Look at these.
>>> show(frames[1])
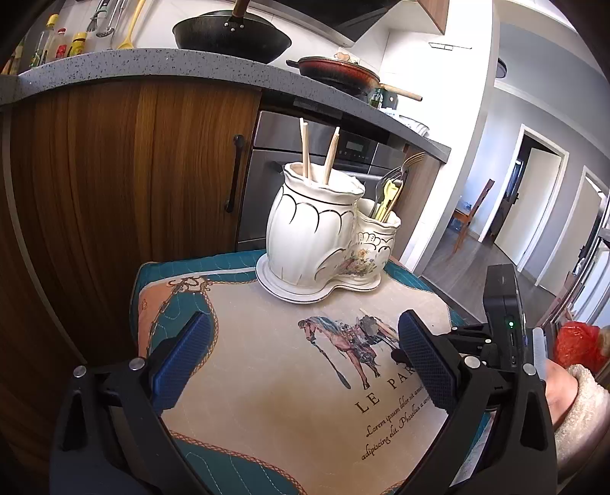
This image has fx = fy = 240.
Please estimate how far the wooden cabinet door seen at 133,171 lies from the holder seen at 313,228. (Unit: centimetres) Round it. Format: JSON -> {"result_cm": 31}
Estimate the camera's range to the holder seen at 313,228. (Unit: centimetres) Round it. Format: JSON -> {"result_cm": 22}
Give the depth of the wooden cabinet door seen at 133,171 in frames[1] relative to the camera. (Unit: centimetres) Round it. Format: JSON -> {"result_cm": 29}
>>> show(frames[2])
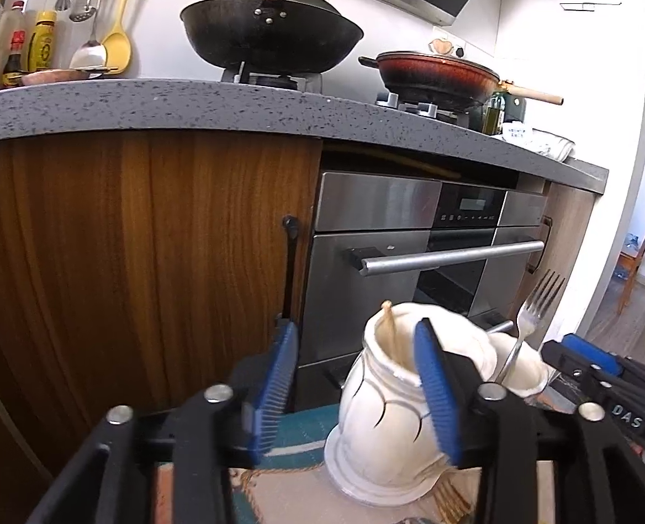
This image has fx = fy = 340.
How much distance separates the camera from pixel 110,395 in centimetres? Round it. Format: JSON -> {"result_cm": 36}
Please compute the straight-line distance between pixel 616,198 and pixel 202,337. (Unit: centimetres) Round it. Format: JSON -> {"result_cm": 120}
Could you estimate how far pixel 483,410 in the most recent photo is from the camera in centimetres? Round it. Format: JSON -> {"result_cm": 7}
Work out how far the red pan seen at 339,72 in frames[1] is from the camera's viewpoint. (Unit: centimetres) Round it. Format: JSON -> {"result_cm": 62}
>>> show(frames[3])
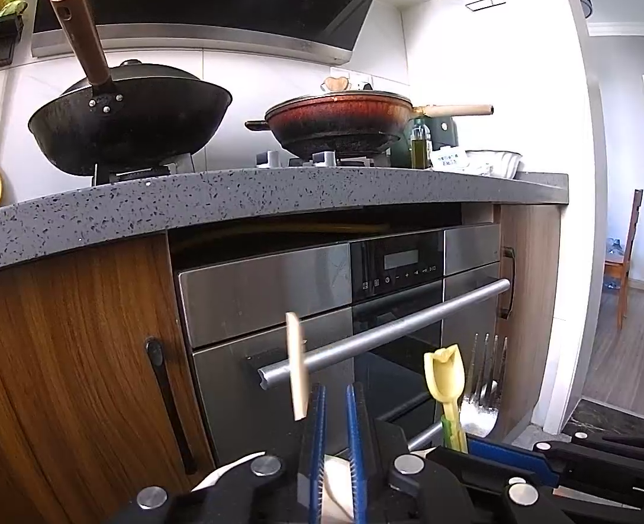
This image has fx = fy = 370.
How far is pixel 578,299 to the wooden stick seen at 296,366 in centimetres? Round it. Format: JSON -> {"result_cm": 109}
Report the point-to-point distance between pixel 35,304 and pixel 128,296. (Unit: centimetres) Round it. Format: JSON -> {"result_cm": 9}
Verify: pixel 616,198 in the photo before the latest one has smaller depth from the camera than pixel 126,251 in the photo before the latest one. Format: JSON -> {"result": false}
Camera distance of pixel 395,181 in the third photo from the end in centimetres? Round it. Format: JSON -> {"result_cm": 31}
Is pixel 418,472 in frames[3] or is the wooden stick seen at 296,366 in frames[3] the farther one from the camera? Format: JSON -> {"result": "wooden stick seen at 296,366 in frames[3]"}
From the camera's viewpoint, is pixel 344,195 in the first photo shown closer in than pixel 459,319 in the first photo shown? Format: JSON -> {"result": true}
